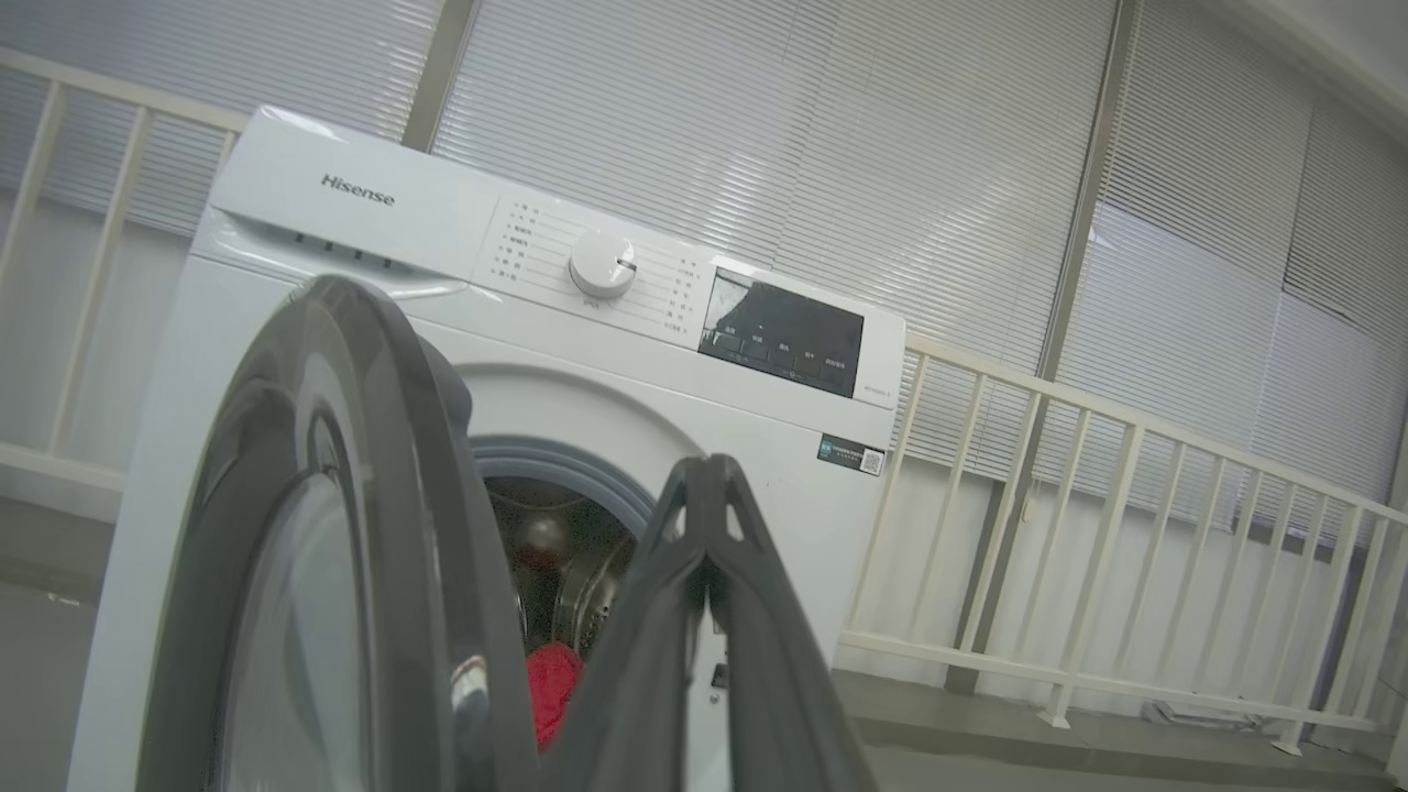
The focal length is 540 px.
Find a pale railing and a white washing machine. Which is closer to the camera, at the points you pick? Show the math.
Pale railing: at (1068, 674), depth ≈ 163.5 cm
White washing machine: at (647, 339), depth ≈ 46.2 cm
Depths: 46.2 < 163.5
Answer: white washing machine
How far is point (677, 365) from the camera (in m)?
0.466
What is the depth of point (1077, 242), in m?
1.690
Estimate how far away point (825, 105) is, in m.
1.526
